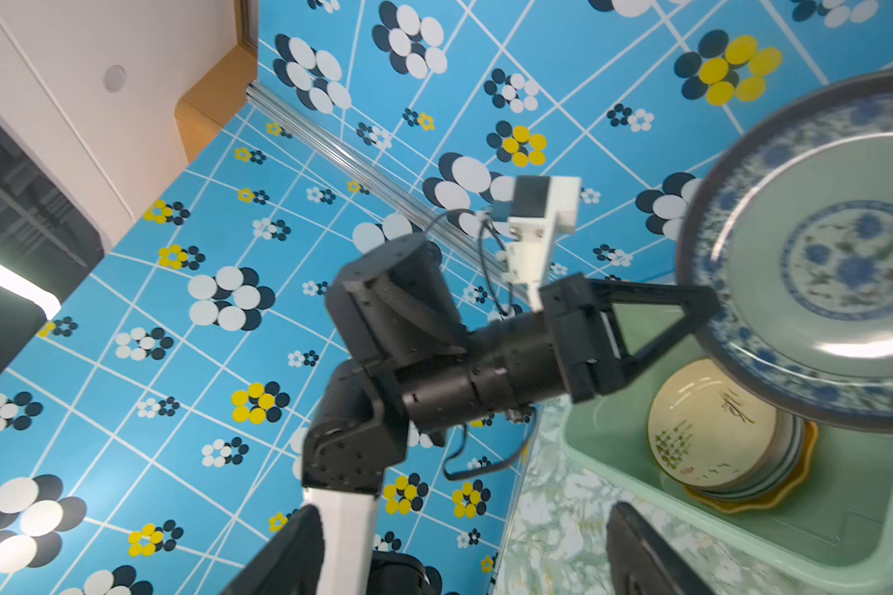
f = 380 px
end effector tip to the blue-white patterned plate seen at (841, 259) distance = 29 centimetres
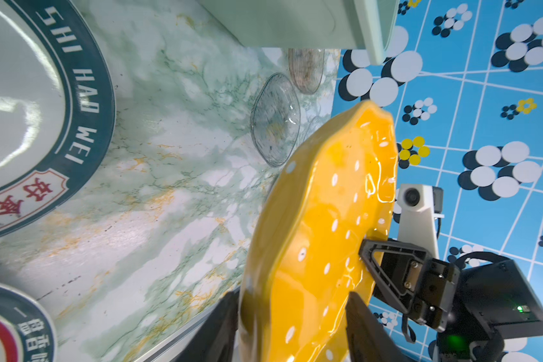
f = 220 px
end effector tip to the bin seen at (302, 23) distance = 24 centimetres
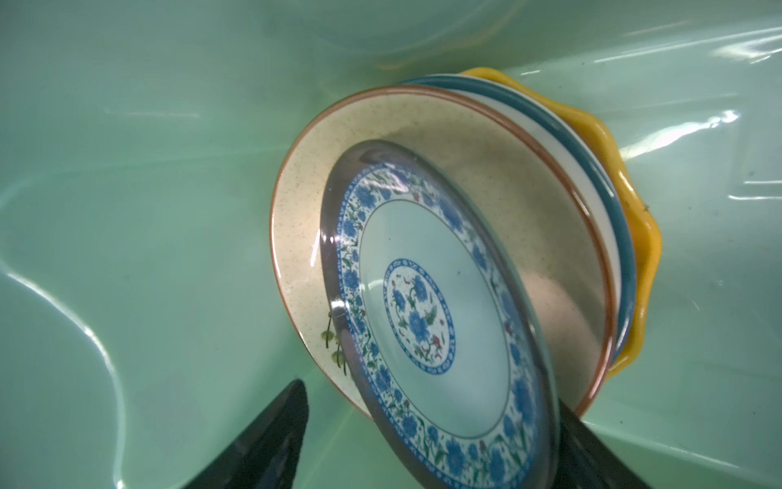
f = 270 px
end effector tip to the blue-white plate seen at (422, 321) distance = 5 centimetres
